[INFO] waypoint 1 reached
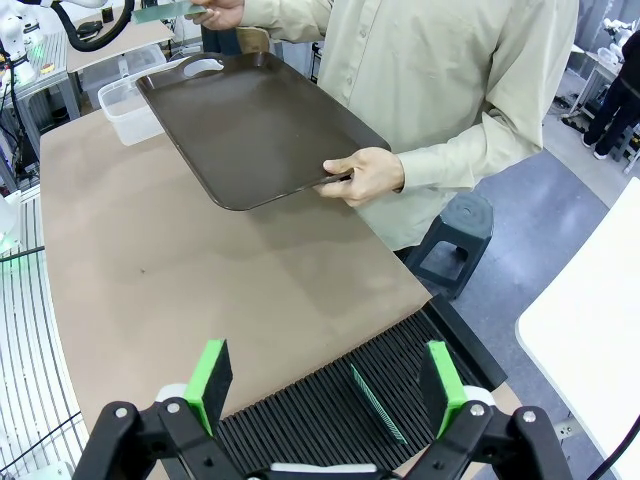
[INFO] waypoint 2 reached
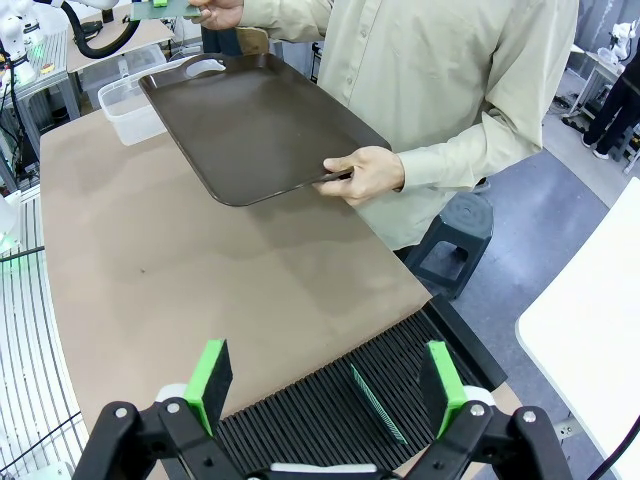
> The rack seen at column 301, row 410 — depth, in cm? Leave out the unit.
45.2
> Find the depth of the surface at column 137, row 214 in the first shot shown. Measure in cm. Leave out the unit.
64.0
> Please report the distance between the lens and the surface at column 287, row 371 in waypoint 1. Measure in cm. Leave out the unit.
49.9
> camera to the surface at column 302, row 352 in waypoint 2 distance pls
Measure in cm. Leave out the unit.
51.9
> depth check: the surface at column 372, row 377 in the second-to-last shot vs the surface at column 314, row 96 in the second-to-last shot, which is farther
surface at column 314, row 96 in the second-to-last shot
